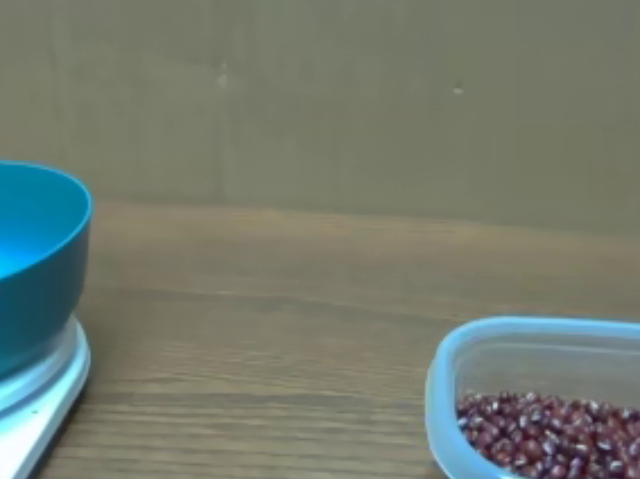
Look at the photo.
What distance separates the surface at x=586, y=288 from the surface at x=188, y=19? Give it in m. 0.366 metres
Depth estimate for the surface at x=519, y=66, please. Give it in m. 0.564 metres
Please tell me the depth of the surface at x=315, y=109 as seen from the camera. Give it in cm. 60.0 centimetres
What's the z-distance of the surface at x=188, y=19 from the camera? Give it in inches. 23.0 inches
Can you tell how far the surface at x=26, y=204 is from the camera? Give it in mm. 424 millimetres
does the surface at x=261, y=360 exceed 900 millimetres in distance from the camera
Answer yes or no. No
